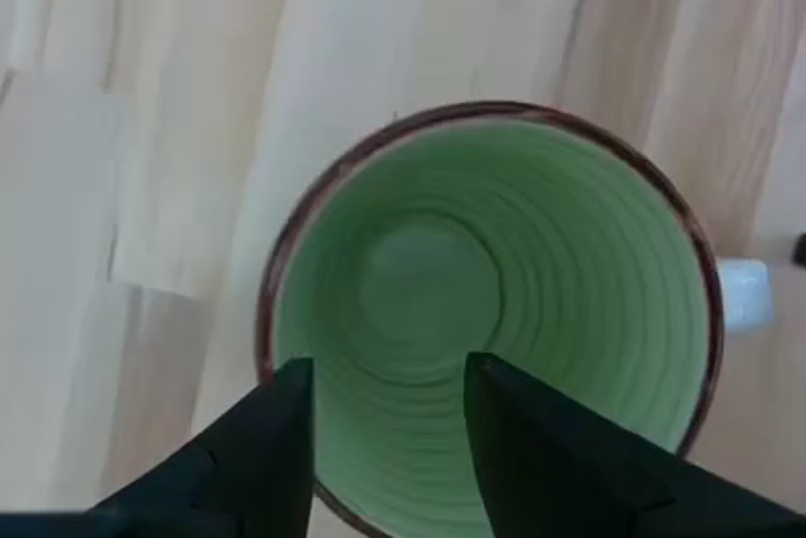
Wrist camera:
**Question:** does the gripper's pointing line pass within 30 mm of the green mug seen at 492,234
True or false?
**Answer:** False.

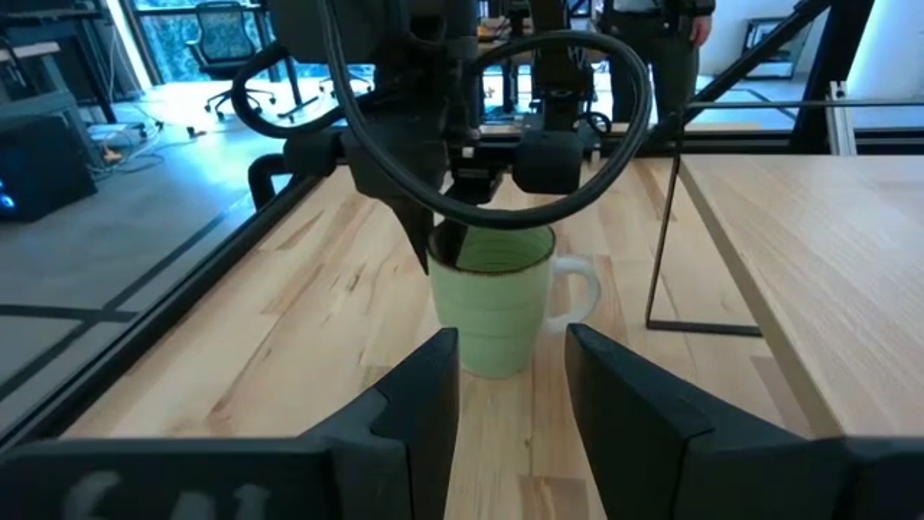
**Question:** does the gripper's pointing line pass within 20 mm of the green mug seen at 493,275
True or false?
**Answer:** False.

